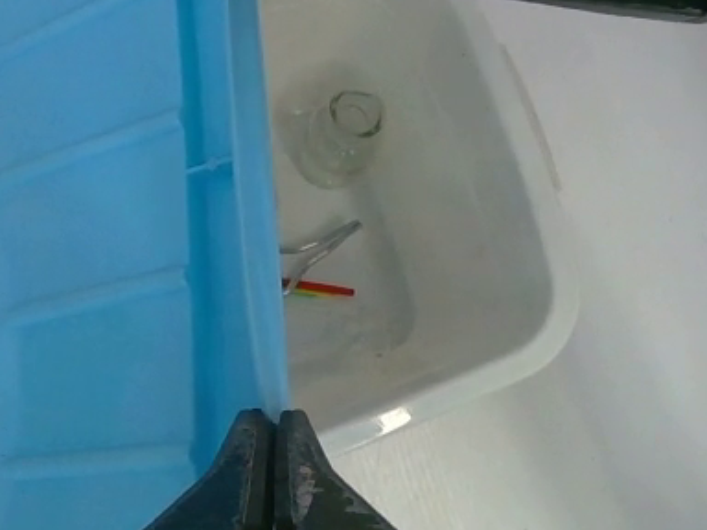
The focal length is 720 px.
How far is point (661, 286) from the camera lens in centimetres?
53.2

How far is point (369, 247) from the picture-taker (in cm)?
50.1

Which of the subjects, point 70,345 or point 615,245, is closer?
point 70,345

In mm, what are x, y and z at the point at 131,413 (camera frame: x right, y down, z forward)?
(-52, 35, 162)

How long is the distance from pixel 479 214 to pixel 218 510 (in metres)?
0.309

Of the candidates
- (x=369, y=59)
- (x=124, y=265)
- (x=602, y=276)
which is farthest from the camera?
(x=602, y=276)

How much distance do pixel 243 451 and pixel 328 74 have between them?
36.5cm

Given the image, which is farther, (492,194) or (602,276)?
(602,276)

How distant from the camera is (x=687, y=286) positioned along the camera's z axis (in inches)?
21.07

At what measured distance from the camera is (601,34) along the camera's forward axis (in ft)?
1.825

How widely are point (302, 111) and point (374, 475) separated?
246mm

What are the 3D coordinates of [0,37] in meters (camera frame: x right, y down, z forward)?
(-0.104, -0.067, 0.208)

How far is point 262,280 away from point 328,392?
1.122 ft

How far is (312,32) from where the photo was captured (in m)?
0.411

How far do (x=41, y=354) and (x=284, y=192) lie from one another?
328 millimetres

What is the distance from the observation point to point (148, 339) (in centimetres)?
16.4

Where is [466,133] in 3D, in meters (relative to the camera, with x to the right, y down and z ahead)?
(0.055, -0.065, 0.372)

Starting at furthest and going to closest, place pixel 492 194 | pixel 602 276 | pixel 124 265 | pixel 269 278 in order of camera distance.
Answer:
pixel 602 276, pixel 492 194, pixel 124 265, pixel 269 278

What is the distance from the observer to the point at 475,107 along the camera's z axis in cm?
35.7

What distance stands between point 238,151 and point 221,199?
0.63 inches

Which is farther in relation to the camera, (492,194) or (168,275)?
(492,194)

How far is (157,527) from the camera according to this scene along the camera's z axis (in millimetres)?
84

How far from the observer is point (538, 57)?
1.789ft
